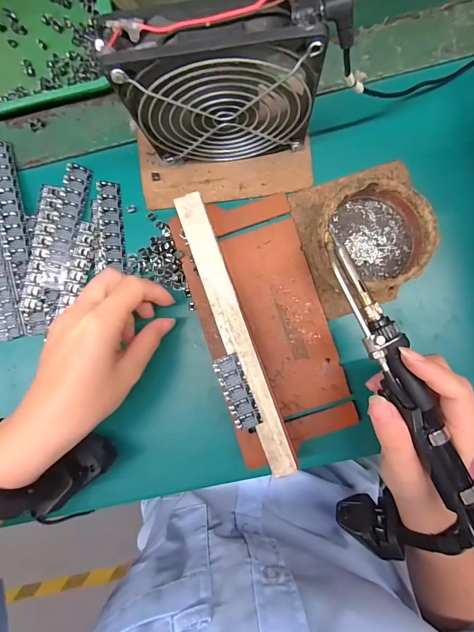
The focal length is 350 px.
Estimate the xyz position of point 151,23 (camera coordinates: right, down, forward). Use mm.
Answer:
(-44, -150, 182)

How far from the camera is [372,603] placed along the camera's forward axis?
22.8 centimetres

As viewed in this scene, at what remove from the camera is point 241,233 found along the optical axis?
29.1cm

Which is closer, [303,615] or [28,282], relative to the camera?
[303,615]

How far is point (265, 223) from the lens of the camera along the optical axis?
293 millimetres

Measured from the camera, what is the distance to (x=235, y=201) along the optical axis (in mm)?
297

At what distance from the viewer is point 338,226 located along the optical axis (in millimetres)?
288

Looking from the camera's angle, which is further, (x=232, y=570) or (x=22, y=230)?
(x=22, y=230)

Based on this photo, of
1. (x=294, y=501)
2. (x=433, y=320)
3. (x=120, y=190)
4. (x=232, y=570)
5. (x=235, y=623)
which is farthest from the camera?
(x=294, y=501)

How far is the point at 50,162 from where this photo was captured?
312mm

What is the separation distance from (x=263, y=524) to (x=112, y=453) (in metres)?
0.170

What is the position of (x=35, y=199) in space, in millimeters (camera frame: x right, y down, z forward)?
(-173, -100, 306)

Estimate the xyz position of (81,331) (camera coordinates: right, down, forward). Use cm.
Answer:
(-9.6, 0.9, 21.7)

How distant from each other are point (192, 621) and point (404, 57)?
445 millimetres

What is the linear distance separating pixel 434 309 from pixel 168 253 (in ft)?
0.734

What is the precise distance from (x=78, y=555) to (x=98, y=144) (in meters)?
0.676

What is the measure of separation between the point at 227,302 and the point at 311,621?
0.211 meters

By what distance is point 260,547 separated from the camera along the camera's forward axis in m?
0.274

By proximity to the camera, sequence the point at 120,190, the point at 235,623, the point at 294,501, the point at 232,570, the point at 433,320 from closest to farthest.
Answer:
the point at 235,623, the point at 232,570, the point at 433,320, the point at 120,190, the point at 294,501

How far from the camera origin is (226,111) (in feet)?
0.758

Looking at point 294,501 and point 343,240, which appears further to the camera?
point 294,501

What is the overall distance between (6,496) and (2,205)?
0.229 m

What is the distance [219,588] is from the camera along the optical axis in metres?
0.231
